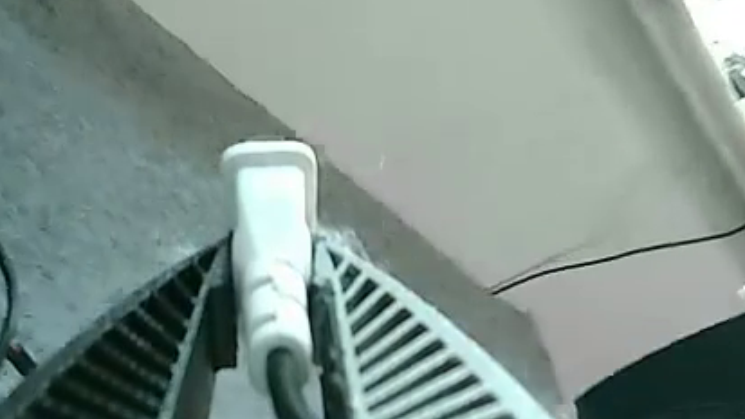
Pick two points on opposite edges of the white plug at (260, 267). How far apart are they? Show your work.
True size ≈ 1.2 cm
Opposite edges: (233, 269), (310, 264)
Size in pixels = √((310 − 233)² + (269 − 264)²) = 77 px
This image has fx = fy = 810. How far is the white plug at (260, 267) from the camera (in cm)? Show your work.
Depth = focal length × true size / size in pixels = 810 × 1.2 / 77 = 12.6 cm
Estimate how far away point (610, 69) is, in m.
0.577
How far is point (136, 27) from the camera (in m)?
0.493
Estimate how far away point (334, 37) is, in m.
0.534
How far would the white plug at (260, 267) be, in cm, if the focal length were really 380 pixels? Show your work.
Depth = focal length × true size / size in pixels = 380 × 1.2 / 77 = 5.9 cm
